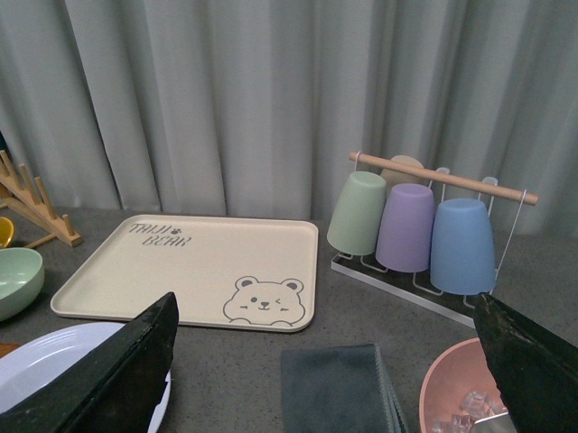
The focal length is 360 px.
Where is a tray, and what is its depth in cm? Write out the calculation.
Location: (237, 272)
Edge pixels: (83, 264), (315, 277)
Apparent size = sqrt((315 - 83)**2 + (277 - 264)**2) = 232 px
Real size ~ 38.2 cm
Distance from the camera = focal length * real size / apparent size = 360 * 38.2 / 232 = 59.3 cm
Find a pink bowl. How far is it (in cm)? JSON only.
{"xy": [444, 374], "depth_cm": 33.0}
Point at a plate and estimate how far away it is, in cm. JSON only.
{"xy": [39, 361], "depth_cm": 40.8}
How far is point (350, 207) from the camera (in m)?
0.504
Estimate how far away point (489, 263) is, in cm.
43.3
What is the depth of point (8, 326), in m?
0.487
